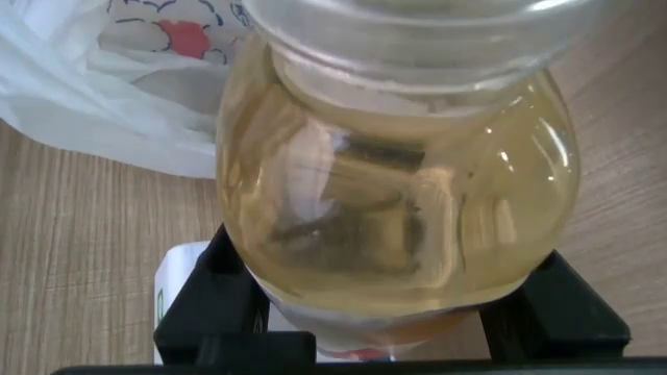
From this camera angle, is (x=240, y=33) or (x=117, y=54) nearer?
(x=117, y=54)

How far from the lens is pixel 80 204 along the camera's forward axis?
0.687 feet

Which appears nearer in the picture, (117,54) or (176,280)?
(176,280)

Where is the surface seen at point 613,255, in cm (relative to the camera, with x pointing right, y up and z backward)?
(26.3, -6.3, -31.4)

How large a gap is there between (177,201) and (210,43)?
0.160 m

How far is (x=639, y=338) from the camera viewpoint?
0.977 ft

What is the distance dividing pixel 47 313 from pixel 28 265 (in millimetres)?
29

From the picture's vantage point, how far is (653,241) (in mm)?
291

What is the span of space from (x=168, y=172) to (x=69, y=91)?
0.075m

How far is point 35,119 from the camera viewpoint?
0.154m

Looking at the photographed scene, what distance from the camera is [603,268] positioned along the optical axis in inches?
12.61

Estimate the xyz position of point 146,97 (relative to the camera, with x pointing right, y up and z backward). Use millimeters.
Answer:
(-142, 70, -259)

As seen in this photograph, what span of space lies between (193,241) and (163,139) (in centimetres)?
8.6

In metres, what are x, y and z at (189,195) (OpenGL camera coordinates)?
(-0.103, -0.005, -0.245)

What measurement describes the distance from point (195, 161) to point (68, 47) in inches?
4.90

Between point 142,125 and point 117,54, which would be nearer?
point 142,125

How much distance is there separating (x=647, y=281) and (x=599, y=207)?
7.2 centimetres

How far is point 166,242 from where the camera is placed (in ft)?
0.728

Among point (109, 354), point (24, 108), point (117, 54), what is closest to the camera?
point (24, 108)

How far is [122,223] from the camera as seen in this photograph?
215mm

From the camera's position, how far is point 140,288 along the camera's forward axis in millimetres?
201

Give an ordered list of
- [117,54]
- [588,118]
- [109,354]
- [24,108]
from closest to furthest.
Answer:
1. [24,108]
2. [109,354]
3. [117,54]
4. [588,118]

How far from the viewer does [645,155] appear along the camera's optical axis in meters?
0.292
